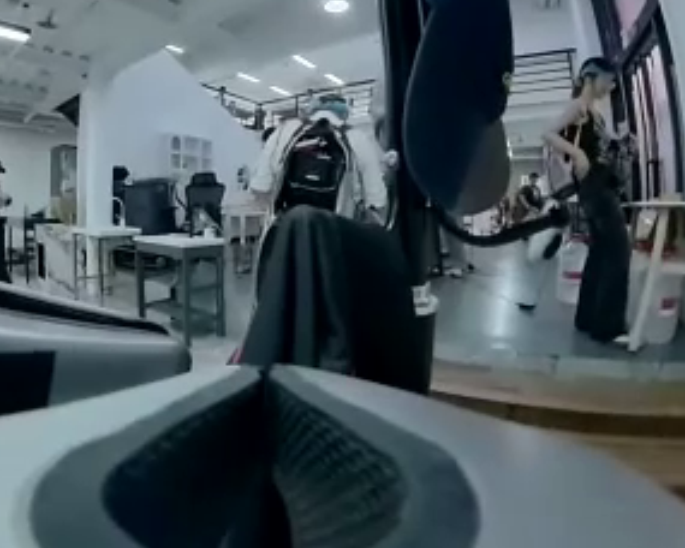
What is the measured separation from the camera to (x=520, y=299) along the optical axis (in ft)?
9.725

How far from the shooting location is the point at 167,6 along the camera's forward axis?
2.341 metres

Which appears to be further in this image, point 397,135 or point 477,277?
point 477,277

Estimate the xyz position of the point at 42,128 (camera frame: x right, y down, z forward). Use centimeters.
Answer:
(-404.0, -180.8, 358.2)

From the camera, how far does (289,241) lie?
0.212 m

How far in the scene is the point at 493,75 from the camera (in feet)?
0.744

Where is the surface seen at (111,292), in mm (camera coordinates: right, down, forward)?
(-2448, 294, 3476)

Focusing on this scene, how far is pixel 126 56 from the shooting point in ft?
9.566

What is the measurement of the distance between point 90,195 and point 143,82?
1.482m

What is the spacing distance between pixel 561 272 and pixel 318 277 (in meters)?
3.156

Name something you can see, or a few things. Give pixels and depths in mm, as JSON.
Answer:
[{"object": "dark navy garment", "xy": [457, 56], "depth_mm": 215}, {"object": "black cloth", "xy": [332, 284], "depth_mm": 215}]

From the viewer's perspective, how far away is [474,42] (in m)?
0.211

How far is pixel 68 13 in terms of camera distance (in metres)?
2.163

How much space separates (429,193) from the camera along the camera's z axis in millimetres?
259

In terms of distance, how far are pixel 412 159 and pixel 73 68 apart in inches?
184.66

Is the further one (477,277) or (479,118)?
(477,277)

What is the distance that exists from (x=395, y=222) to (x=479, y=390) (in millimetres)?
1737
